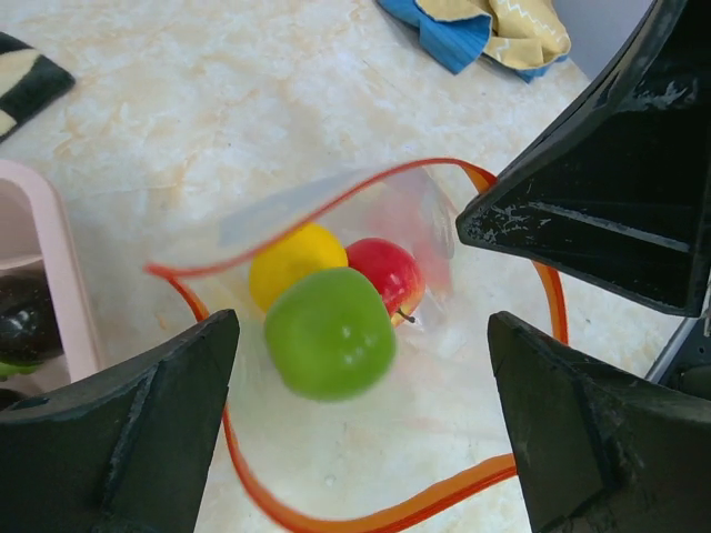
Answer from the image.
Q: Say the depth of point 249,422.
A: 34.7cm
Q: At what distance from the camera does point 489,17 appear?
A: 50.3cm
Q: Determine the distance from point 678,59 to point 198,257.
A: 35.8cm
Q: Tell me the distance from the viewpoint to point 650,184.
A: 11.0cm
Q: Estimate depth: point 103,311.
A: 34.3cm
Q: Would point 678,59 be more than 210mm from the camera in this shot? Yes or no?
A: no
